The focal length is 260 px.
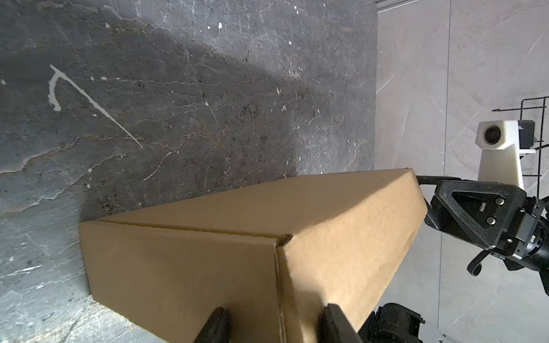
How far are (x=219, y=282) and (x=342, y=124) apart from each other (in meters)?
0.501

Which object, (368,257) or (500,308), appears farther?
(500,308)

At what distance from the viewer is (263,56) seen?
0.324 m

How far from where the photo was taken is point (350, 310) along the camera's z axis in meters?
0.112

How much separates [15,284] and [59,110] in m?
0.097

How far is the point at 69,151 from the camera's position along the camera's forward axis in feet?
0.542

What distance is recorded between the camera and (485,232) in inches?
10.50

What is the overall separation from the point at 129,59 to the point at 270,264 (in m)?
0.188

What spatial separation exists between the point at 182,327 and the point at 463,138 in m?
0.819

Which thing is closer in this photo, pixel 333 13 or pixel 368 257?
pixel 368 257

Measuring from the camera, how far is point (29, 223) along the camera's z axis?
15.0 centimetres

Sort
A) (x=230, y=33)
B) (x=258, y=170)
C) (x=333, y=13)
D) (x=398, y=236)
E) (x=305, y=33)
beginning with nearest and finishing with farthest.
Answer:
1. (x=398, y=236)
2. (x=230, y=33)
3. (x=258, y=170)
4. (x=305, y=33)
5. (x=333, y=13)

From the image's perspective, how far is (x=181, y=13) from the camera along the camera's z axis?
22.9cm

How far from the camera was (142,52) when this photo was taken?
0.201m

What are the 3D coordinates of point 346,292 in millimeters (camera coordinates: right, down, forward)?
(31, 49, 111)

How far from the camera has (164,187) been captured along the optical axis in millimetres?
219

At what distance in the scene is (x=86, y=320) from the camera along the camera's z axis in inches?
6.85

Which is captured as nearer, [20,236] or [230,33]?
[20,236]

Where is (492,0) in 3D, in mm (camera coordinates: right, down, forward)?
(550, -401, 653)

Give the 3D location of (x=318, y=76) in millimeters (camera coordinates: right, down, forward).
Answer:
(76, -154, 450)

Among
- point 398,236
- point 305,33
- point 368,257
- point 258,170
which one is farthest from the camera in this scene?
point 305,33

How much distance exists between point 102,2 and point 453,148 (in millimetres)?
815

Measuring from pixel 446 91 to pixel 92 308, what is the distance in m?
0.862
